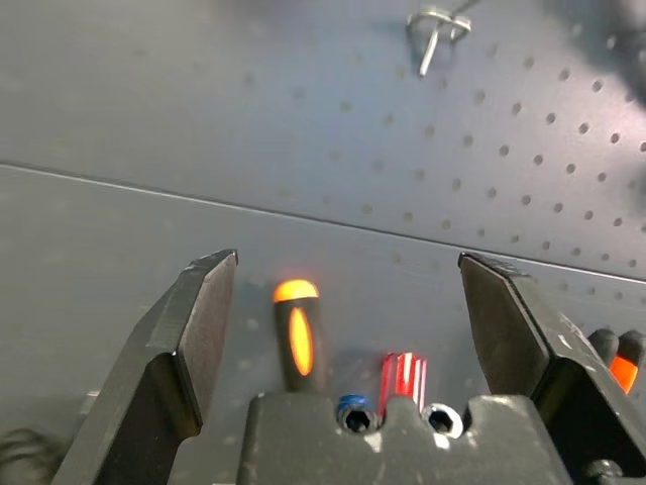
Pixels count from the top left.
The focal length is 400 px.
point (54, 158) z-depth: 18.6cm
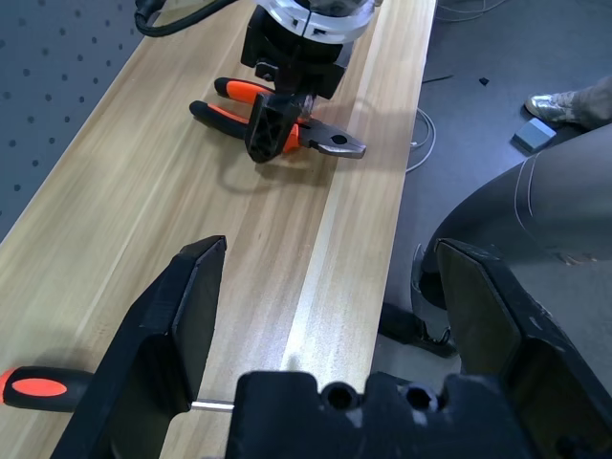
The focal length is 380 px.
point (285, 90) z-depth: 24.6cm
